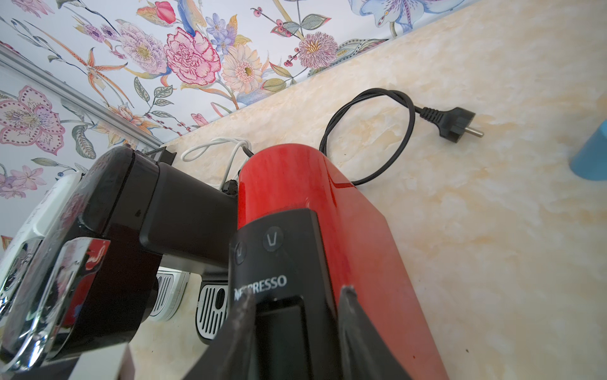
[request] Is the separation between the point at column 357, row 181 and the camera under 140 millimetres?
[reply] No.
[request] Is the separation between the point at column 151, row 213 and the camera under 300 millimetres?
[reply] Yes.
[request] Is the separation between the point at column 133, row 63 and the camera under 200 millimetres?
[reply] No.
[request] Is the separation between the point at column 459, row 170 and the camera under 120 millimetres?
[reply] No.
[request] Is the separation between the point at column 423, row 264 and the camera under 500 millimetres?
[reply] Yes.
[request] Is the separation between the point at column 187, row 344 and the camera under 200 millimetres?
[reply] No.
